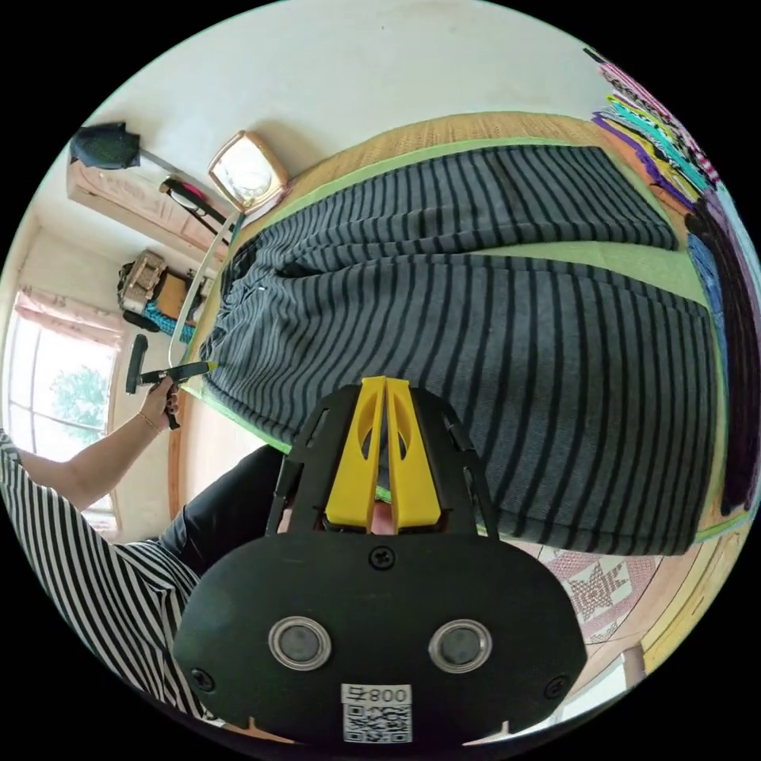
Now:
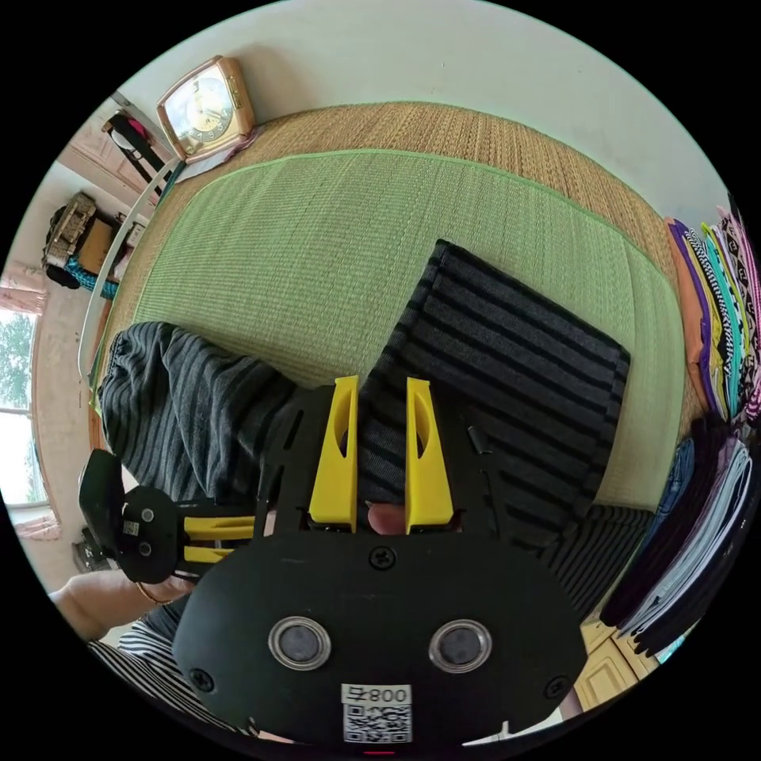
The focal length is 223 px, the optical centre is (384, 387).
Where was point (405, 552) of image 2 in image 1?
on the gripper
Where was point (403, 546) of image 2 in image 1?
on the gripper
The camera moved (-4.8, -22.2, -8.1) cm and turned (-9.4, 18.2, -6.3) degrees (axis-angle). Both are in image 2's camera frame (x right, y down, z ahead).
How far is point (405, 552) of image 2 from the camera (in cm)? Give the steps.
Match in image 1: it moves with the camera, so can't triangulate
Depth by eye ≈ 4.5 cm
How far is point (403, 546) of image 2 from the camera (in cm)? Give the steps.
Match in image 1: it moves with the camera, so can't triangulate
Depth by eye ≈ 4.6 cm
